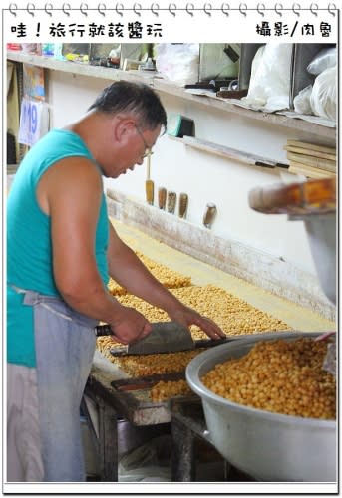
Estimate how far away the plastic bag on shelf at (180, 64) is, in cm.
437.5
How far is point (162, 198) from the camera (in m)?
5.230
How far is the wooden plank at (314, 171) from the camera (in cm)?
358.2
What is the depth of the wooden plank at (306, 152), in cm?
358.8
